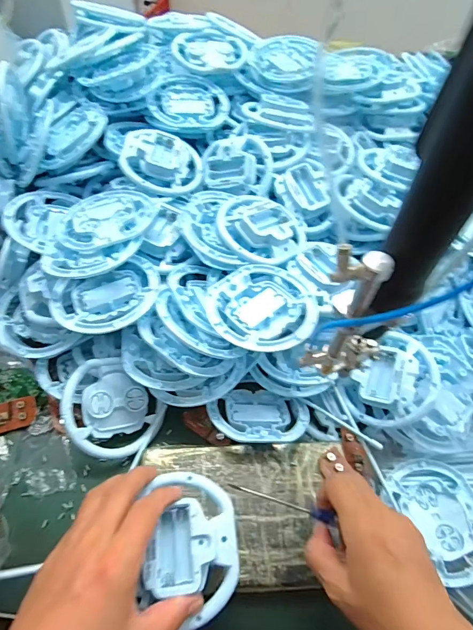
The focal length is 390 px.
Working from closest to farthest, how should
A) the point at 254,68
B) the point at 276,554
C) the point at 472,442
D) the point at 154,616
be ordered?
the point at 154,616 < the point at 276,554 < the point at 472,442 < the point at 254,68

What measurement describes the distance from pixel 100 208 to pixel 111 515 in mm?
316

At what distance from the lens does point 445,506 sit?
1.247 ft

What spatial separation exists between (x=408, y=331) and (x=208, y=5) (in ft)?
5.942

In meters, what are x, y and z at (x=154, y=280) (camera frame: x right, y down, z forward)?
(-0.084, -0.036, 0.401)

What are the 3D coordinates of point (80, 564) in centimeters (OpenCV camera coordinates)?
(-9.6, 15.3, 23.9)

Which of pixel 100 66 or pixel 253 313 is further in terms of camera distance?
pixel 100 66

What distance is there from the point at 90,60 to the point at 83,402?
419 mm

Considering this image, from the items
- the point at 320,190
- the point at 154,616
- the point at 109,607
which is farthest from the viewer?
the point at 320,190

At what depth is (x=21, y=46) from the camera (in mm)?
565

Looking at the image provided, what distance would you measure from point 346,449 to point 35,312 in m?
0.362

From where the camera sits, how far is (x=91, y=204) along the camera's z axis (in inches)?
17.29

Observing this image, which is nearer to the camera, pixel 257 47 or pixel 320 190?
pixel 320 190

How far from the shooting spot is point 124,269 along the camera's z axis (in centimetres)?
41.5

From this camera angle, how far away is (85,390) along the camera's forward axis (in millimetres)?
387

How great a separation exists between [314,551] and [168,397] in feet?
0.617

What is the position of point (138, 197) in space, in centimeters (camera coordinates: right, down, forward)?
(-11.1, -13.3, 43.8)

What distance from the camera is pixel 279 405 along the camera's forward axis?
0.429 meters

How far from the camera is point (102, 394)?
38.8cm

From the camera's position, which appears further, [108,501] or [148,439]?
[148,439]

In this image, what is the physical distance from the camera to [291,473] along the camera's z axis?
15.07 inches

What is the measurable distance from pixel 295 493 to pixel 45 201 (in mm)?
432

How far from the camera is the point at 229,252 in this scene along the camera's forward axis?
41.1 cm
